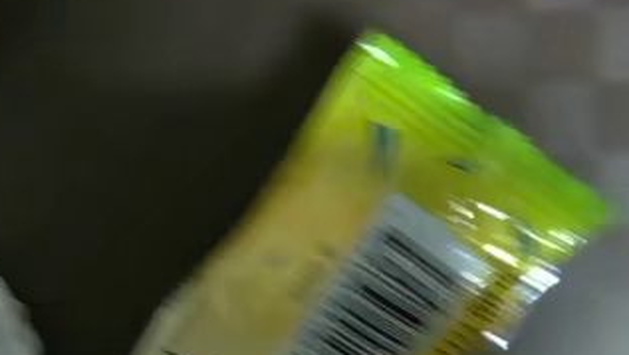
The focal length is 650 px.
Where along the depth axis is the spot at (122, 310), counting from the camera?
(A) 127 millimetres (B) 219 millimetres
A
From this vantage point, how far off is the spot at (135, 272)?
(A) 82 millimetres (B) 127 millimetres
B
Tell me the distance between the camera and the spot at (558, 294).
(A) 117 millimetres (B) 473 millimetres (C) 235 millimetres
A
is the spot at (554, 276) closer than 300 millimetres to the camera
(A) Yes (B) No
A
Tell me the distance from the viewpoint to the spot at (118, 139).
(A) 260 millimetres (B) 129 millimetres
B
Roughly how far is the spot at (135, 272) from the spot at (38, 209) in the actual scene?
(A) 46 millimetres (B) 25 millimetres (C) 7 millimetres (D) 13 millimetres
B
